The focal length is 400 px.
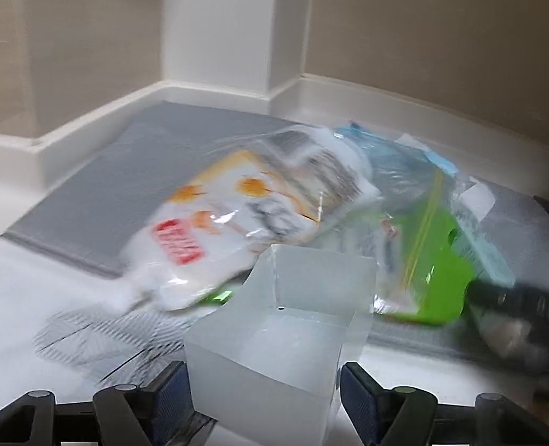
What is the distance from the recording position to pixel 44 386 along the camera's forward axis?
0.579 ft

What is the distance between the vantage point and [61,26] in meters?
0.319

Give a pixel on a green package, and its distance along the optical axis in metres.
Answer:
(437, 270), 0.283 metres

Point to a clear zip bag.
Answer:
(415,196)

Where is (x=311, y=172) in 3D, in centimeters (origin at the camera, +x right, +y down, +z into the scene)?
(2.7, -3.7, 28.6)

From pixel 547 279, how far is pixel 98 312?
37.5 centimetres

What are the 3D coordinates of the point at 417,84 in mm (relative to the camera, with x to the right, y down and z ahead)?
(215, -216, 557)

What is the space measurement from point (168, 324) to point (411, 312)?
0.165 m

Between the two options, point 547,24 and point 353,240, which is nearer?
point 353,240

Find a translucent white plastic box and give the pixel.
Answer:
[276,340]

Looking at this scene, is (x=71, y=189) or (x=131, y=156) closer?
(x=71, y=189)

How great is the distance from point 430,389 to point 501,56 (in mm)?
507

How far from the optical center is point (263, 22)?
0.447m

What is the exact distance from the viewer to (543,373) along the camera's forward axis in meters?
0.223

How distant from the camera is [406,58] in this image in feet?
1.782

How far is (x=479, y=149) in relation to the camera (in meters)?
0.554

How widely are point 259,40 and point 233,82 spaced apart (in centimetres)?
6.7

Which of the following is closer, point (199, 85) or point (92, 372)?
point (92, 372)

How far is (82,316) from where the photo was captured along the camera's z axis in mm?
230

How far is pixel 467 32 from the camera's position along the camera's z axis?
1.608ft
